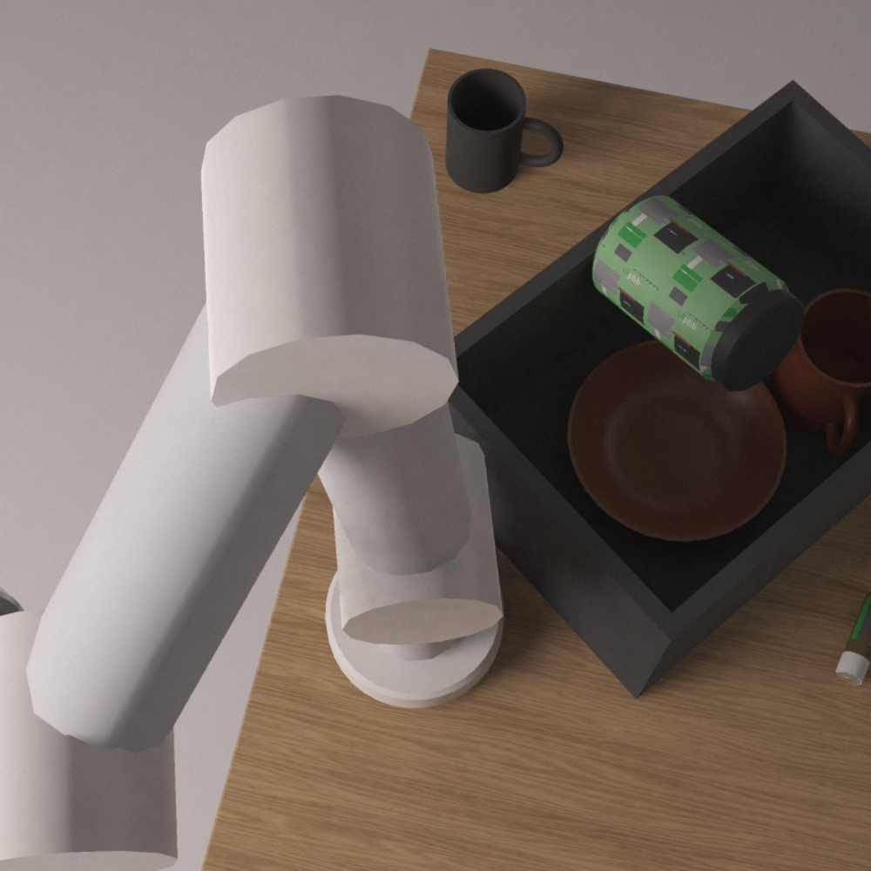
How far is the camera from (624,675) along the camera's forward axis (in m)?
1.14

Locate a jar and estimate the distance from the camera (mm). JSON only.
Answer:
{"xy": [697, 293], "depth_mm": 1045}

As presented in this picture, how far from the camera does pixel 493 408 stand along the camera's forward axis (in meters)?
1.22

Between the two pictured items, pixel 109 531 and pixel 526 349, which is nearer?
pixel 109 531

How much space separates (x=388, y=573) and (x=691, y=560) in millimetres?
345

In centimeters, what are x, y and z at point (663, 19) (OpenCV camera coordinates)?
(35.0, -64.0, 233.0)

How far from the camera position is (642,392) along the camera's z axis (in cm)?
123.5

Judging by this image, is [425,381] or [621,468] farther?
[621,468]

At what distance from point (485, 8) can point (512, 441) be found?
4.234ft

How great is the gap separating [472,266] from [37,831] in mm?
734

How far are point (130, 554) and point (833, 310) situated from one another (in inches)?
28.40

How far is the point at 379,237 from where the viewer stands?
1.998 feet

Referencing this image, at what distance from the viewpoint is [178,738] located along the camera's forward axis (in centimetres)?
189.1

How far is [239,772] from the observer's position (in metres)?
1.12

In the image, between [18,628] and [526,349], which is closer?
[18,628]

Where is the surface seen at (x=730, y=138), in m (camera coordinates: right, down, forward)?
(0.223, -0.224, 1.145)

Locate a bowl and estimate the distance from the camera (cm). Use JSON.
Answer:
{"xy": [674, 445], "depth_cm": 122.3}

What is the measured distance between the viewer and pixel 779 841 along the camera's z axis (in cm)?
111.0

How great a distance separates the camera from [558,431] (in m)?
1.23
